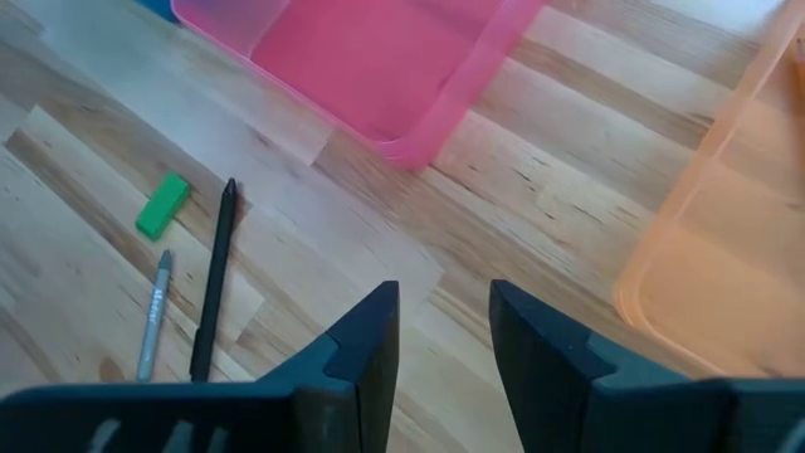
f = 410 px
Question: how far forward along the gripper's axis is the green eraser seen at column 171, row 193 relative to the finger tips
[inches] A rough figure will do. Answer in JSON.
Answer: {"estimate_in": 7}

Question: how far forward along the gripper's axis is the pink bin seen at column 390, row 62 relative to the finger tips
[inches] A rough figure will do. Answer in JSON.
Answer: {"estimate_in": 8}

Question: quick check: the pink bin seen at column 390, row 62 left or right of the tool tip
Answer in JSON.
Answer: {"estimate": "left"}

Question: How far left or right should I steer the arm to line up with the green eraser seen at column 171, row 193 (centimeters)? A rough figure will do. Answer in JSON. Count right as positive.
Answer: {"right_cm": -18}

